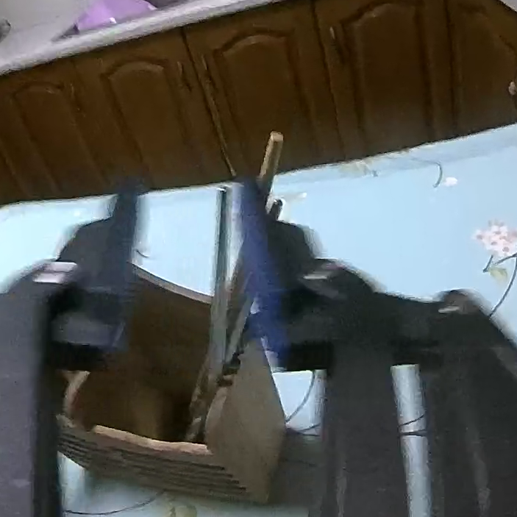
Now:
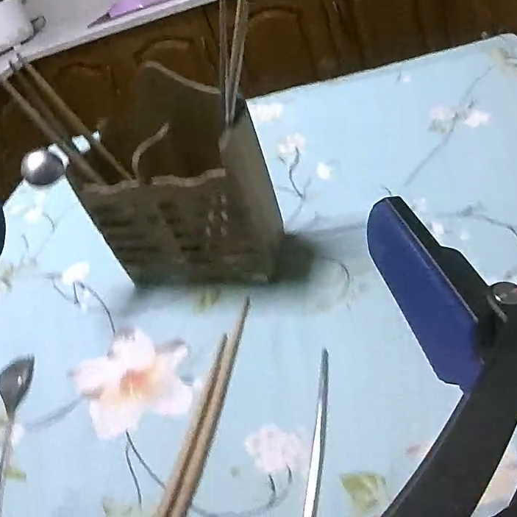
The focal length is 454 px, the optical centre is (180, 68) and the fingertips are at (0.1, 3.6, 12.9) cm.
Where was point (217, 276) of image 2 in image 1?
[193, 492]
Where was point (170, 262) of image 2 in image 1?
[135, 474]
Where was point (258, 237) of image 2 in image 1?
[248, 476]
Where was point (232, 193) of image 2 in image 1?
[222, 459]
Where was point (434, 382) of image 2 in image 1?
out of view
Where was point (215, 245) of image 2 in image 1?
[194, 482]
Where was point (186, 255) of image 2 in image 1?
[156, 478]
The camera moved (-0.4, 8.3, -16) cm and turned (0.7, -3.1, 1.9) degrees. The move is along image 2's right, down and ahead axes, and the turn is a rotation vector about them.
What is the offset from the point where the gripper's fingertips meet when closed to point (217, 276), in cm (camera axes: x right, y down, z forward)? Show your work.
Same point in image 1: (193, 492)
Lens distortion: too large to triangulate
Depth by eye ≈ 33.5 cm
Right of the camera ≈ 2.9 cm
Down from the camera ≈ 16.7 cm
From the fingertips = (right, down, depth) − fingertips = (2.9, 16.7, 33.5) − (0.1, 3.6, 12.9) = (2.8, 13.1, 20.6) cm
Between the fingers? no
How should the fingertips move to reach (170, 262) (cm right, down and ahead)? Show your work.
Same point in image 1: (135, 474)
Lens distortion: too large to triangulate
Depth by eye ≈ 34.3 cm
Right of the camera ≈ -0.9 cm
Down from the camera ≈ 15.7 cm
From the fingertips = (right, down, depth) − fingertips = (-0.9, 15.7, 34.3) − (0.1, 3.6, 12.9) = (-1.0, 12.1, 21.4) cm
Between the fingers? no
